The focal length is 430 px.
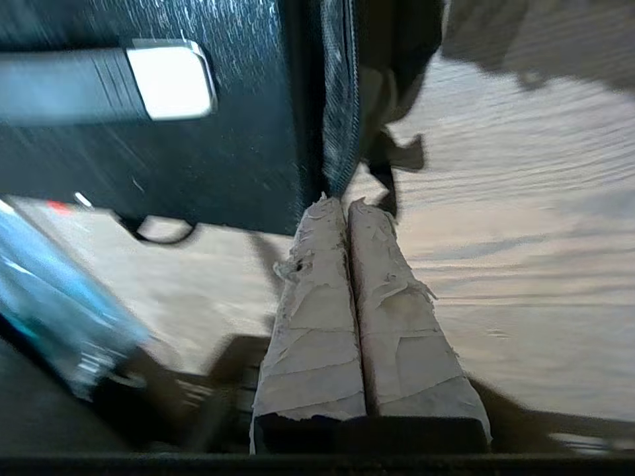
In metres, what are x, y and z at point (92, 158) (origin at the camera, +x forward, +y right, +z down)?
(0.200, -0.108, -0.038)

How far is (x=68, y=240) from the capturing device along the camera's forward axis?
1.872 ft

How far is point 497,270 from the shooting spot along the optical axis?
0.387m

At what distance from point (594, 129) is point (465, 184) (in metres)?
0.093

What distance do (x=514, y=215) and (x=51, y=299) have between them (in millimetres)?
629

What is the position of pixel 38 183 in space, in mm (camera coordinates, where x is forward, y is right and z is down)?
(219, -148, -29)

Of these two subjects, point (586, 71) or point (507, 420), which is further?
point (507, 420)

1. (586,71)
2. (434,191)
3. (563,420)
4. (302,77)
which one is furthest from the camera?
(563,420)

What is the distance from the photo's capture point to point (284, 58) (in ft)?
0.507

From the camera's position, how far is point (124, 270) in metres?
0.600

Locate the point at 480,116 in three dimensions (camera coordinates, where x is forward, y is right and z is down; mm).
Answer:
(300, 115, -86)

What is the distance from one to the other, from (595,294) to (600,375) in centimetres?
12.2

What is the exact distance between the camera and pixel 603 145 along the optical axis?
0.939 ft

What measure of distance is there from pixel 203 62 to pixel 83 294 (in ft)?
1.899

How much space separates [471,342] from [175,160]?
38.9cm

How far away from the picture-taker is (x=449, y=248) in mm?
389

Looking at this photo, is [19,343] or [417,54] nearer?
[417,54]

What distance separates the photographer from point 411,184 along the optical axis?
0.356m

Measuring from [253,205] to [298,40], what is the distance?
0.081m

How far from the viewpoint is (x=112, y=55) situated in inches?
6.22

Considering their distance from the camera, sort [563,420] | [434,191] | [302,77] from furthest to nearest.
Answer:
[563,420], [434,191], [302,77]

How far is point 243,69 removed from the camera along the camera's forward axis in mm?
158

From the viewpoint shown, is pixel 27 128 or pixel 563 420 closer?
pixel 27 128
